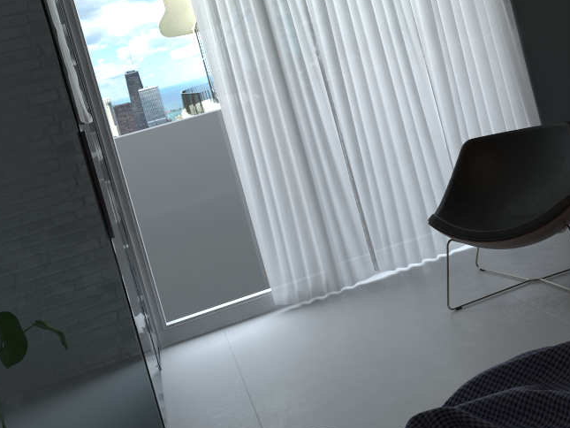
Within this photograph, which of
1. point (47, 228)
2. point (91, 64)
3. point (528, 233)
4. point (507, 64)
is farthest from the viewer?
point (507, 64)

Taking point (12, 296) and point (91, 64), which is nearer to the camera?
point (12, 296)

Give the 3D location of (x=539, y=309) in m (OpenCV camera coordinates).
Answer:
(1.12, 0.41, 3.45)

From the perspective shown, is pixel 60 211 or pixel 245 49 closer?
pixel 60 211

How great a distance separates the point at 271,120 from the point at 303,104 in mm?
199

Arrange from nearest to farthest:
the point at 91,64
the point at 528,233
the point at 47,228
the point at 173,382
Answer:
the point at 47,228 < the point at 528,233 < the point at 173,382 < the point at 91,64

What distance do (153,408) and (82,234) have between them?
0.75 metres

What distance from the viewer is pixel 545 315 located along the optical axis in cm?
337

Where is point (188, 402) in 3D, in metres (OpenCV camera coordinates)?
(-0.42, 0.82, 3.59)

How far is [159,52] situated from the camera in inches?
169

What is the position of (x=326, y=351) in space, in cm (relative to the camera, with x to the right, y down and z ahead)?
(19, 62, 370)

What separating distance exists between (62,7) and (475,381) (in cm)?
328

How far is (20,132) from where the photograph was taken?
119 inches

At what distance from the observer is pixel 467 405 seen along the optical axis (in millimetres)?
1494

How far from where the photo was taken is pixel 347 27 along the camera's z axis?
4.33 metres

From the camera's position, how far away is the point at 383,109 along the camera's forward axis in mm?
4432

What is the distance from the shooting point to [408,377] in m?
3.18

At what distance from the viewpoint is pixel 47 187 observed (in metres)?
3.07

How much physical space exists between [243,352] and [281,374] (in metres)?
0.47

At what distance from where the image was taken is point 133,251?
433 cm

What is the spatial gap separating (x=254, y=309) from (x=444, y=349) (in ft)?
4.78

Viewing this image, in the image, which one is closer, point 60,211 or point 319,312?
point 60,211

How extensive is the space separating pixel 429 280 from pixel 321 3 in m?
1.63
